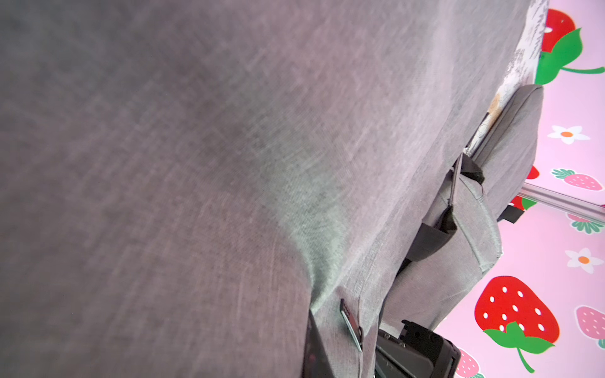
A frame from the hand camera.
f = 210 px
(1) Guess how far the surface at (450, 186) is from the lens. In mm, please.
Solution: 254 mm
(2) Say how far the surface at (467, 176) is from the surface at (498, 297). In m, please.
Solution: 0.622 m
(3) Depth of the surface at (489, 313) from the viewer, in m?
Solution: 0.639 m
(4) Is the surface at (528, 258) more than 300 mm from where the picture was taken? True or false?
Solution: true
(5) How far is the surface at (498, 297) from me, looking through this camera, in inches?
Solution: 25.2 in
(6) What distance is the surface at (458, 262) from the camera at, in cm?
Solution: 32.2 cm
